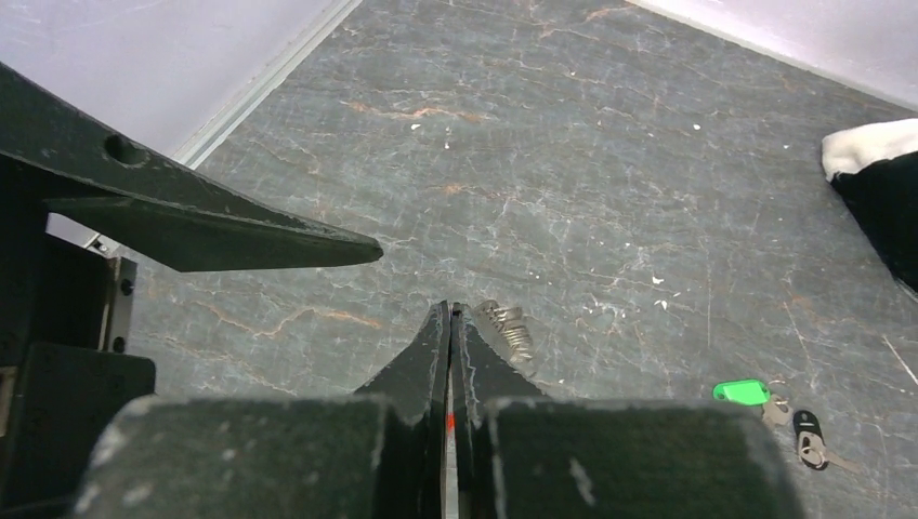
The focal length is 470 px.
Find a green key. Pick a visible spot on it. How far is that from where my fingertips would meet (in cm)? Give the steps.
Where the fingertips would meet: at (451, 313), depth ~ 15.0 cm
Green key: at (737, 388), depth ~ 41.6 cm
Ahead = object depth - fingertip depth = 41.6 - 15.0 = 26.6 cm
Right of the fingertips ~ 25.3 cm
Down from the fingertips ~ 9.8 cm
Distance = sqrt(ahead**2 + right**2 + down**2) = sqrt(26.6**2 + 25.3**2 + 9.8**2) = 38.0 cm
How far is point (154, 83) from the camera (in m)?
0.524
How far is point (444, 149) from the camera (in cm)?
53.1
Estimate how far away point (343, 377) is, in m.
0.434
